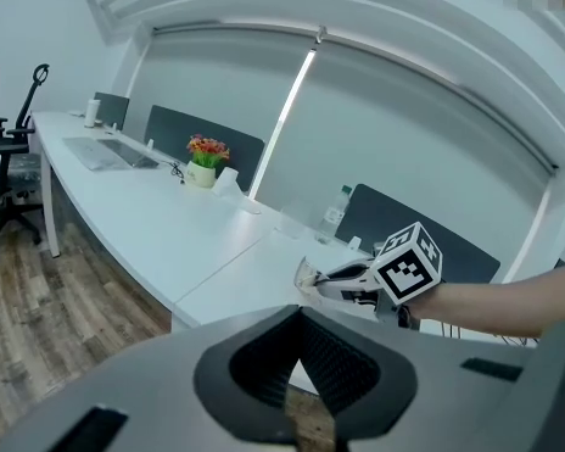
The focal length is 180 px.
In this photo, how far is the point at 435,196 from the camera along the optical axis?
30.51 inches

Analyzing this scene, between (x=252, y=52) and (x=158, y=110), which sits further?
(x=252, y=52)

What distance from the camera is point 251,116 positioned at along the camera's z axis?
1.002 meters

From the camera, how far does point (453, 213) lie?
0.755 meters

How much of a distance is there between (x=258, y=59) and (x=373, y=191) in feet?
3.554

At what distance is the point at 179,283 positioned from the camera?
0.261 m

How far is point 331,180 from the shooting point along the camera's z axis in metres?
0.941

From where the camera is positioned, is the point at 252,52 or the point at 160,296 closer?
the point at 160,296

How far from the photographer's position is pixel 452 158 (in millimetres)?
700

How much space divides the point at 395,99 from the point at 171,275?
1158mm

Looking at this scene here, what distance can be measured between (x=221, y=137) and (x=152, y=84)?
4.343ft

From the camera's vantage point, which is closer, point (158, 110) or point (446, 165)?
point (446, 165)

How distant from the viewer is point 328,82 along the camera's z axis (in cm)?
82.3

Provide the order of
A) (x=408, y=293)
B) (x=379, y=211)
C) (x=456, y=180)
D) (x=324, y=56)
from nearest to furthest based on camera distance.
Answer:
(x=408, y=293) → (x=379, y=211) → (x=456, y=180) → (x=324, y=56)

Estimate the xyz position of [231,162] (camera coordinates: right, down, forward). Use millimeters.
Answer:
(-221, -272, 760)

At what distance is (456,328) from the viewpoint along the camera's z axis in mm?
393

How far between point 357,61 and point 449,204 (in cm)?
93.6

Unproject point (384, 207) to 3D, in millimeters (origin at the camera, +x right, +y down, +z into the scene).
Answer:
(378, -67, 622)

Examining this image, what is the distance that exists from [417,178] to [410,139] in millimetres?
207

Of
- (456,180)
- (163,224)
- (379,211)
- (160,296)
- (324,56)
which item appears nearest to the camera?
(160,296)

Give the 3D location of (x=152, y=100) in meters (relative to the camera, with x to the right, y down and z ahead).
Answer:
(-1.151, -1.068, 1.233)

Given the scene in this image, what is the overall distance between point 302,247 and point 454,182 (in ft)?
2.994

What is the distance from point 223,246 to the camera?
1.299 ft
